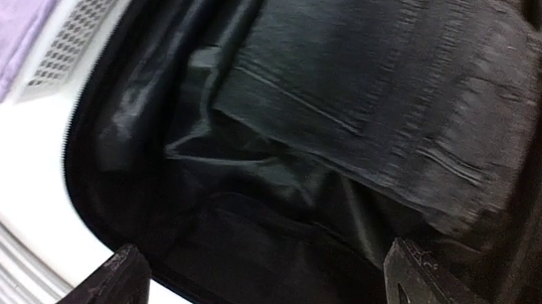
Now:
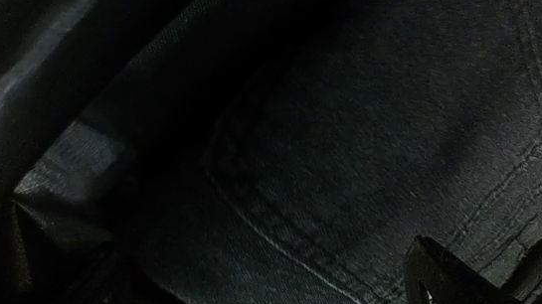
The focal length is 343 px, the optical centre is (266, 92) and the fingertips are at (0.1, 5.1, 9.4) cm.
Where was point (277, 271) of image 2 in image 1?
[275, 97]
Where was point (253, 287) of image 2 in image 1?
[268, 108]
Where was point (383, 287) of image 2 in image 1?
[353, 111]
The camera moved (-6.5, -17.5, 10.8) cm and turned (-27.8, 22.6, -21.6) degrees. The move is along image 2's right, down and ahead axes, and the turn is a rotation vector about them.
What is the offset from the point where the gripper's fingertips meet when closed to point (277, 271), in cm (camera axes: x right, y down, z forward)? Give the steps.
Same point in image 1: (275, 97)
Lens distortion: large, but it mostly cancels out here
With the camera's turn undone = (275, 97) rotated by (27.8, -22.6, 21.6) degrees = (160, -113)
Shift in y = -113 − 271 = -384 px
Pixels from centre = -113 − 92 = -205 px
Depth = (focal length × move down − pixels from centre × move ahead) / shift = (343 × (-17.5) − (-205) × 10.8) / (-384) = (-6002.5 − (-2214)) / (-384) = -3788.5 / (-384) = 9.9 cm
Right of the camera ≈ 0.4 cm
Down from the camera ≈ 5.7 cm
From the fingertips = (right, down, depth) − fingertips = (0.4, 5.7, 9.9) − (0.1, 5.1, 9.4) = (0.3, 0.6, 0.5) cm
Between the fingers? yes
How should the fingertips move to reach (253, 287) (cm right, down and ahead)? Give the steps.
Same point in image 1: (268, 108)
Lens distortion: large, but it mostly cancels out here
With the camera's turn undone = (268, 108) rotated by (27.8, -22.6, 21.6) degrees = (147, -103)
Shift in y = -103 − 287 = -390 px
Pixels from centre = -103 − 92 = -195 px
Depth = (focal length × move down − pixels from centre × move ahead) / shift = (343 × (-17.5) − (-195) × 10.8) / (-390) = (-6002.5 − (-2106)) / (-390) = -3896.5 / (-390) = 10.0 cm
Right of the camera ≈ -0.4 cm
Down from the camera ≈ 6.4 cm
From the fingertips = (right, down, depth) − fingertips = (-0.4, 6.4, 10.0) − (0.1, 5.1, 9.4) = (-0.5, 1.3, 0.6) cm
Between the fingers? maybe
